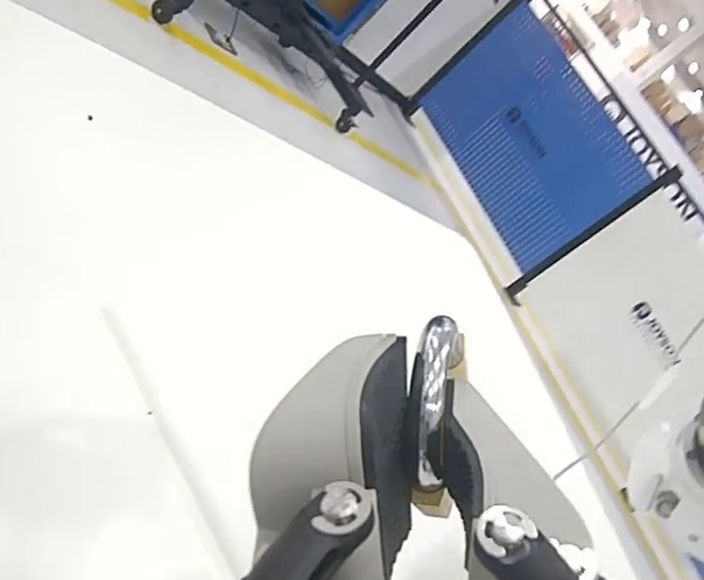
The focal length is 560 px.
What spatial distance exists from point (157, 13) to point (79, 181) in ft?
7.008

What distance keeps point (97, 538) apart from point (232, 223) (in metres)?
0.237

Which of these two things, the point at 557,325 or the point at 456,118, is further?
the point at 456,118

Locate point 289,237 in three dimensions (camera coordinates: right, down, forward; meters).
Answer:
(-0.047, -0.039, 0.452)

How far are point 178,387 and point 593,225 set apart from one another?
11.048 feet

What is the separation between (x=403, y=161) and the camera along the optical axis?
3503 mm

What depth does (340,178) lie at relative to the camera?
599mm

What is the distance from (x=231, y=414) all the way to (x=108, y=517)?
0.089 meters

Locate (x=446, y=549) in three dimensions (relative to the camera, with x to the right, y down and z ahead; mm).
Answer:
(65, 182, 367)

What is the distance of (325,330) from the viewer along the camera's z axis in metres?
0.413

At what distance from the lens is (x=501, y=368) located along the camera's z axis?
2.112 ft

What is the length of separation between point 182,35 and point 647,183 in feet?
7.978

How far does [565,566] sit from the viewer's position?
0.077m

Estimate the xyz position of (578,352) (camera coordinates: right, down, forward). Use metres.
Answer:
(1.380, 0.362, 3.261)

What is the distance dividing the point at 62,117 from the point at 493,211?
11.555 ft

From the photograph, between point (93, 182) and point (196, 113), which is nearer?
point (93, 182)

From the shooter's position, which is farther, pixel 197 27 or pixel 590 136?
pixel 590 136

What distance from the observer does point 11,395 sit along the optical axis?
227 mm

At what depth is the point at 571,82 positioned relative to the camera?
3.416 m

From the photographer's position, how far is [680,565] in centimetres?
273.4

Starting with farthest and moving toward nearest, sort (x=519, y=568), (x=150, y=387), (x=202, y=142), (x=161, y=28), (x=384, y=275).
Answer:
1. (x=161, y=28)
2. (x=384, y=275)
3. (x=202, y=142)
4. (x=150, y=387)
5. (x=519, y=568)

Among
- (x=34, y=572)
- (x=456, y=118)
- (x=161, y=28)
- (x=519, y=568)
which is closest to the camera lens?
(x=519, y=568)

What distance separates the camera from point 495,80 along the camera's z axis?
12.169 feet
